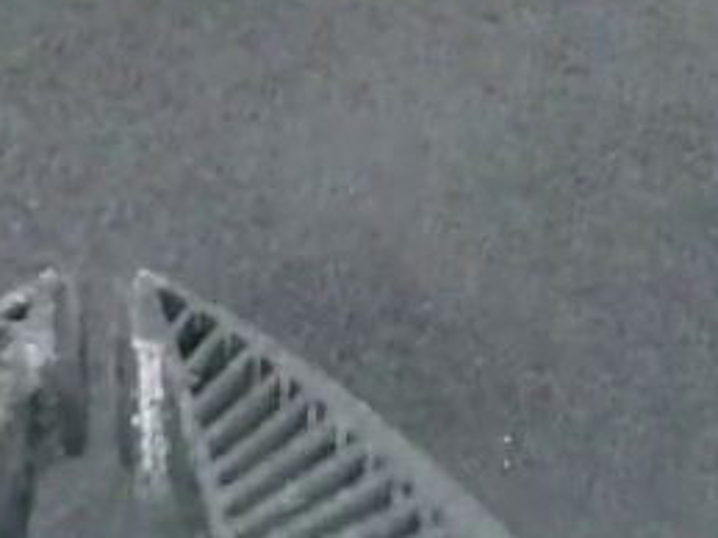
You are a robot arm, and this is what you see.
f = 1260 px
Between the spot at 622,220 and the spot at 4,428, what's closest to the camera? -> The spot at 4,428.
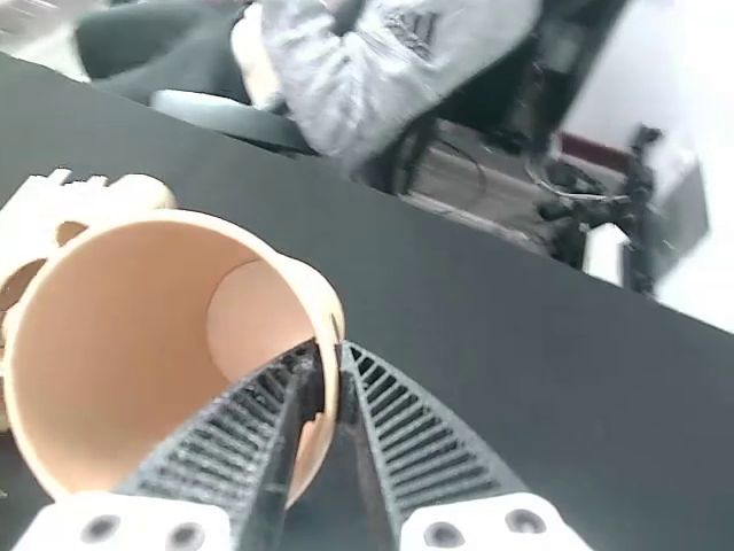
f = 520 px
Between the spot at 334,389 and the spot at 434,324, what's closest to the camera? -> The spot at 334,389.
